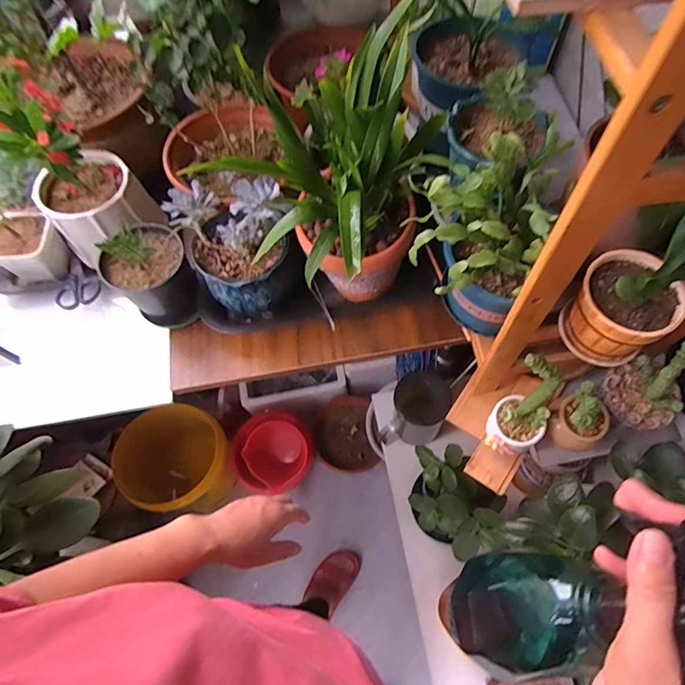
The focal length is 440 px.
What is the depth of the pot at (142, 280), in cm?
60.6
